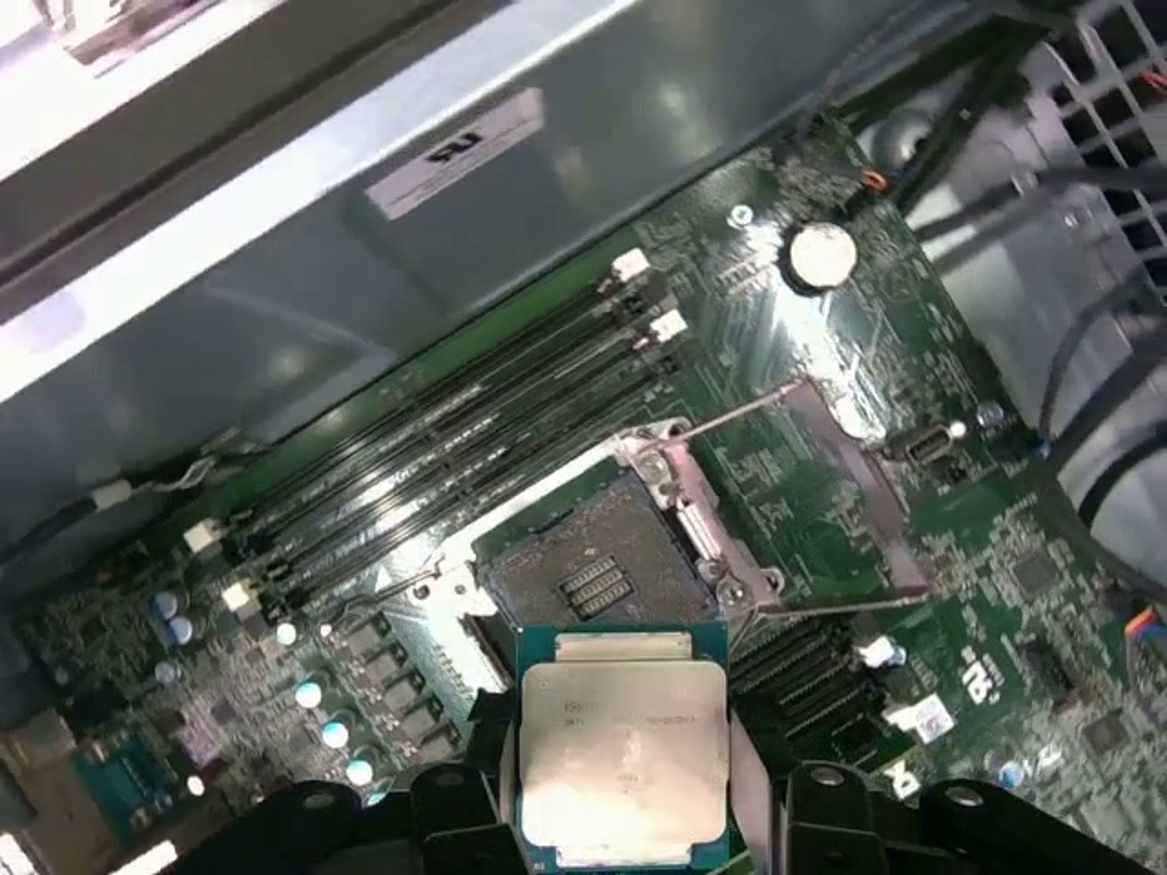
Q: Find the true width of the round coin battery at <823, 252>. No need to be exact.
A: 24 millimetres
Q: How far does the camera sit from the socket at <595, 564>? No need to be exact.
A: 225 millimetres
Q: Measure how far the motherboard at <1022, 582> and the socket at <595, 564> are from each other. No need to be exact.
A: 138 millimetres
